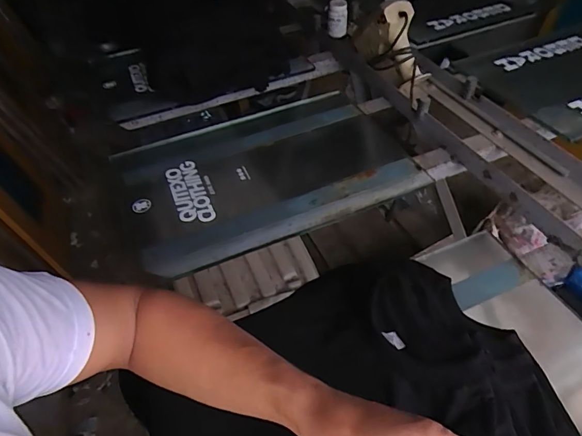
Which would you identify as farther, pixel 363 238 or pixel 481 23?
pixel 363 238

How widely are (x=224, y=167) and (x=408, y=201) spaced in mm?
1086

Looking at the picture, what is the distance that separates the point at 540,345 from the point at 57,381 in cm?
137.9

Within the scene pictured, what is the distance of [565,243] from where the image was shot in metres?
0.725

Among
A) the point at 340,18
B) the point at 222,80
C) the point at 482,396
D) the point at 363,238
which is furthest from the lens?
the point at 363,238

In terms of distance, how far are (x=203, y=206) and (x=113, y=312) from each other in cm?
47.8

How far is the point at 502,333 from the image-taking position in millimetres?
601

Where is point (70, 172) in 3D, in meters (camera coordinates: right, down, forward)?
(-1.136, -0.234, 2.076)

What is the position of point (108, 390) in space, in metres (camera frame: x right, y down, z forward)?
(-0.703, 0.667, 1.549)

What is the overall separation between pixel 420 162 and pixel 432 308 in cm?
44.7

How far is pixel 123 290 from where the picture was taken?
39.9 centimetres

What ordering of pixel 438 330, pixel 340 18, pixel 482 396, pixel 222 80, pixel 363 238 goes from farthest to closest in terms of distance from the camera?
pixel 363 238 > pixel 340 18 > pixel 222 80 > pixel 438 330 > pixel 482 396

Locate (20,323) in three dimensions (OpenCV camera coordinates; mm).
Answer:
(-182, 71, 269)

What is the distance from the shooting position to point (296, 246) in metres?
1.395

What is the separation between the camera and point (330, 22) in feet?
4.892

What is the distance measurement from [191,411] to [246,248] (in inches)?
13.72

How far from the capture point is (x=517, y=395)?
0.530 meters

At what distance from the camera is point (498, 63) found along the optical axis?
1.249 m

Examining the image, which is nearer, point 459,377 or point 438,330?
point 459,377

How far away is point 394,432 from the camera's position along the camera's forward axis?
0.799 feet

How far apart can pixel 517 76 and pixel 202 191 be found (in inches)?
40.48

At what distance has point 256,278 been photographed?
1.336m

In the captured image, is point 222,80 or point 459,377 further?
point 222,80
